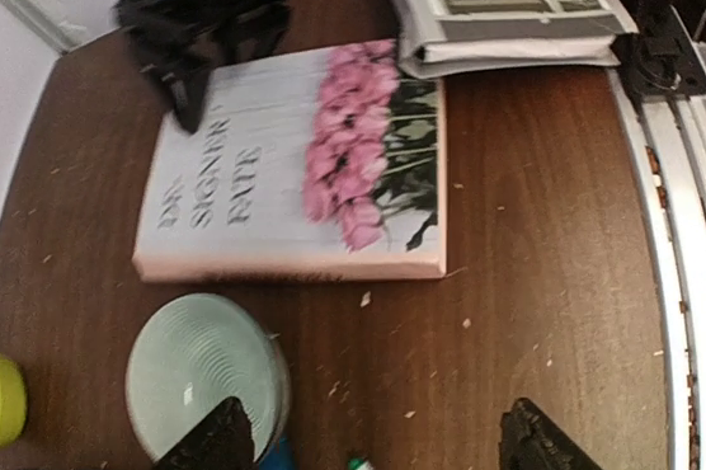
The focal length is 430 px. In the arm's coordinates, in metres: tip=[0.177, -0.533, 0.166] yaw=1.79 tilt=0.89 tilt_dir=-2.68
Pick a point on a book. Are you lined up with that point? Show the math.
Book: at (307, 177)
Spot straight below the gripper: (450, 401)
Gap right in the picture ≈ -0.071 m
Gap up in the picture ≈ 0.127 m
Picture right, in the arm's axes = (cos(yaw), sin(yaw)) = (cos(1.79), sin(1.79)) = (-0.217, 0.976)
Picture up, in the arm's axes = (-sin(yaw), cos(yaw)) = (-0.976, -0.217)
Move = gap right × picture right + gap up × picture up = -0.071 × (-0.217, 0.976) + 0.127 × (-0.976, -0.217) = (-0.109, -0.097) m
Goal = tip + move = (0.177, -0.533) + (-0.109, -0.097) = (0.068, -0.630) m
Distance to move = √((-0.109)² + (-0.097)²) = 0.146 m
Lined up (within 0.02 m)? 0.146 ≥ 0.02, so no
